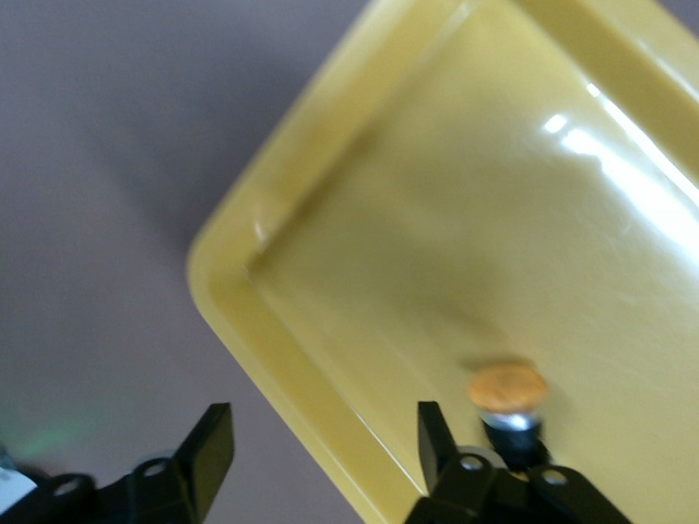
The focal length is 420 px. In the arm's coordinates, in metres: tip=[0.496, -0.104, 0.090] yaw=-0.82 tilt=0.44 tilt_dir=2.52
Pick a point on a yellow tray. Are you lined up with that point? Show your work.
Yellow tray: pixel (472, 199)
Going straight down, the gripper lands at: (397, 338)
Error right in the image ≈ 0.039 m
Error up in the image ≈ 0.080 m
Image right, in the arm's axes = (cos(yaw), sin(yaw)) = (cos(-0.82), sin(-0.82)) = (0.682, -0.731)
Image up, in the arm's axes = (-sin(yaw), cos(yaw)) = (0.731, 0.682)
Move = error right × image right + error up × image up = 0.039 × (0.682, -0.731) + 0.080 × (0.731, 0.682) = (0.085, 0.026) m
New position = tip + move = (0.496, -0.104) + (0.085, 0.026) = (0.581, -0.078) m
Length of the move = √(0.085² + 0.026²) = 0.089 m
Lined up (within 0.02 m)? 0.089 ≥ 0.02, so no
